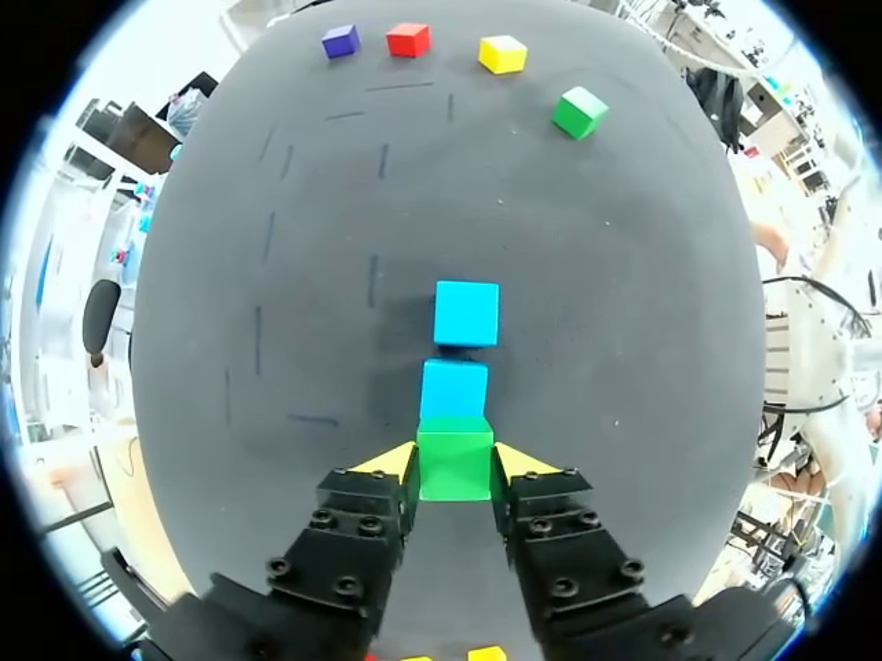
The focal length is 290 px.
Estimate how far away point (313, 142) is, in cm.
17.3
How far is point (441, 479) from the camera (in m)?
0.099
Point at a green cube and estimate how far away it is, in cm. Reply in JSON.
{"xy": [580, 110], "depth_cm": 14.6}
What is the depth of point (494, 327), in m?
0.136
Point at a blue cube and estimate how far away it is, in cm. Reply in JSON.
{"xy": [466, 306], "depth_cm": 13.7}
